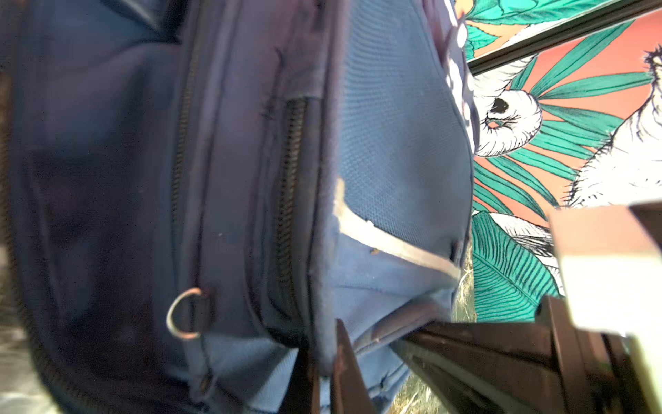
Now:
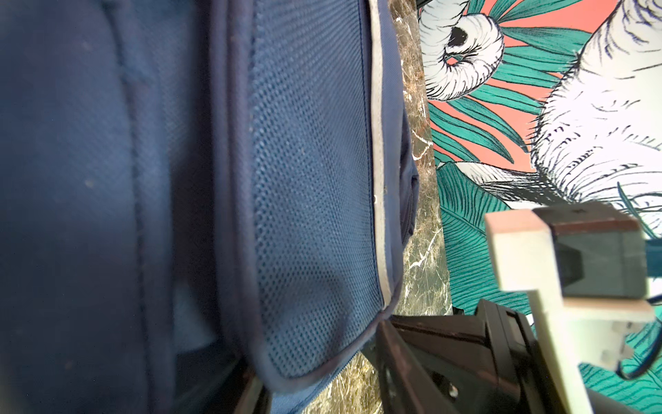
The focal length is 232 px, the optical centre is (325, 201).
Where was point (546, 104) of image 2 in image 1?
[580, 172]
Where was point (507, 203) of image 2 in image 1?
[539, 258]
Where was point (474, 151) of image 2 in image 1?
[509, 205]
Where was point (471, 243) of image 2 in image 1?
[500, 292]
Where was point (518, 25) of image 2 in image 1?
[556, 104]
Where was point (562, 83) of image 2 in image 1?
[596, 157]
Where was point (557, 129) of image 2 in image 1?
[590, 196]
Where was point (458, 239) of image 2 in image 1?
[487, 286]
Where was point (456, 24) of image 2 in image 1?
[499, 96]
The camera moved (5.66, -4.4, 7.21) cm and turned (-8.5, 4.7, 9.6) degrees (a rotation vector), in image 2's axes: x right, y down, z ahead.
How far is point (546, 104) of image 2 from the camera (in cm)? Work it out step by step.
Match in image 1: (580, 172)
Lens distortion: small
Corrected for the turn = (580, 172) rotated by (8.5, -4.7, -9.6) degrees = (540, 101)
Shift in x = 540 - 546 = -6 px, too small to triangulate
Depth ≈ 44.2 cm
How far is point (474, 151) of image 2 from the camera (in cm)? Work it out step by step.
Match in image 1: (509, 205)
Lens distortion: small
Corrected for the turn = (509, 205) rotated by (8.5, -4.7, -9.6) degrees = (478, 143)
Shift in y = 143 - 151 = -8 px, too small to triangulate
Depth ≈ 52.8 cm
